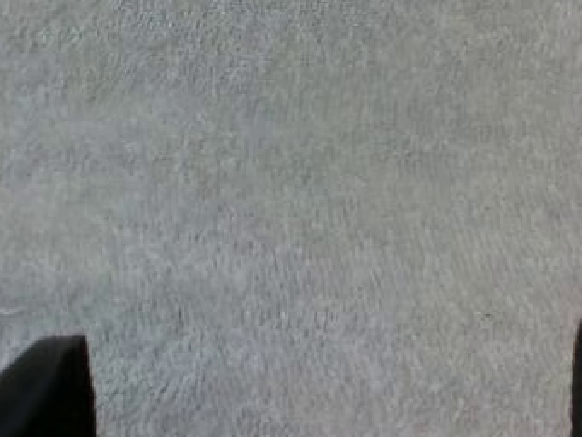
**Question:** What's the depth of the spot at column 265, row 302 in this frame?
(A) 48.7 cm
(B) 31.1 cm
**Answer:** (B)

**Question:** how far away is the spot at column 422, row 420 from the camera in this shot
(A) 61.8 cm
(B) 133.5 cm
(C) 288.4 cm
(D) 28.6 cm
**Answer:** (D)

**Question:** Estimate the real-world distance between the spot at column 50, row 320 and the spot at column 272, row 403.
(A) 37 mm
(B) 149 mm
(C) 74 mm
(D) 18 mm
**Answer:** (C)

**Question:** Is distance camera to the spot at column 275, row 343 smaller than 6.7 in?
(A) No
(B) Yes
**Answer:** (A)

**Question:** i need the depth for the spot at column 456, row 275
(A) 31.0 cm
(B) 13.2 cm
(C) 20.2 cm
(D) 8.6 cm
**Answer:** (A)

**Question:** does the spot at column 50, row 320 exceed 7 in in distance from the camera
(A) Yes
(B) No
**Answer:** (A)

